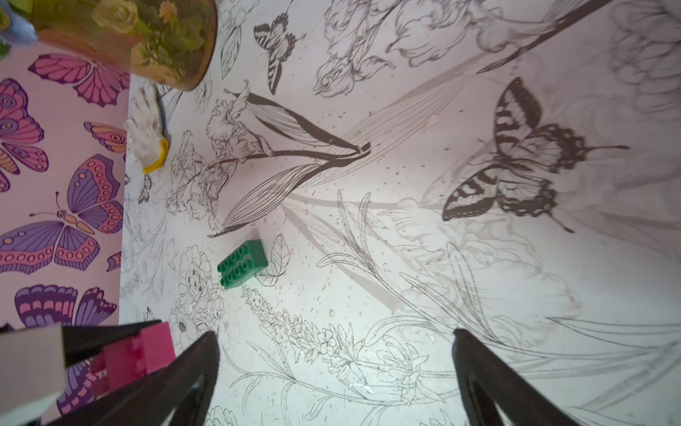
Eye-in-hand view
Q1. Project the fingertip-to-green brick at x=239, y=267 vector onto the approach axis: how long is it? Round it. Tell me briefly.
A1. Something like 0.15 m.

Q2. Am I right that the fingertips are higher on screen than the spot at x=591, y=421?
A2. Yes.

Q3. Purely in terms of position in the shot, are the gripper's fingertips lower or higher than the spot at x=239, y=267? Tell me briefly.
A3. The gripper's fingertips are lower in the shot.

